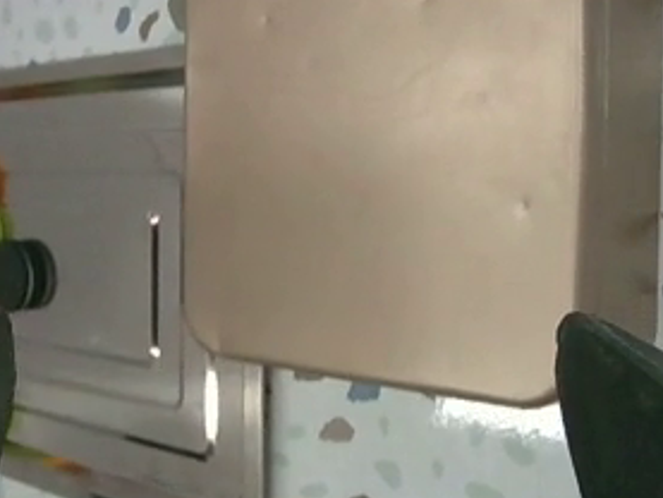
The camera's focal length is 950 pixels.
What's the spatial distance between the spot at pixel (113,372) and the spot at pixel (374,465)?
[a] 102 mm [b] 184 mm
=> [b] 184 mm
What's farther from the viewpoint: the spot at pixel (113,372) or the spot at pixel (374,465)?
[a] the spot at pixel (374,465) [b] the spot at pixel (113,372)
=> [b] the spot at pixel (113,372)
Where along the depth axis is the spot at pixel (101,171), counting from the camera?
[a] 539 mm [b] 784 mm
=> [a] 539 mm
how far away is the spot at pixel (482,283) from the camera in this shot
[a] 315 mm [b] 109 mm [c] 221 mm [d] 156 mm
=> [a] 315 mm
Where along the depth axis is the spot at pixel (209,27), counting from the camera?
[a] 390 mm [b] 272 mm
=> [a] 390 mm
dist the spot at pixel (101,171) to the spot at pixel (482,283)?
[a] 553 mm [b] 1947 mm [c] 294 mm [d] 1037 mm
=> [c] 294 mm
So how far away from us is the spot at pixel (432,463) in this picture?
[a] 1358 mm [b] 747 mm [c] 411 mm
=> [c] 411 mm
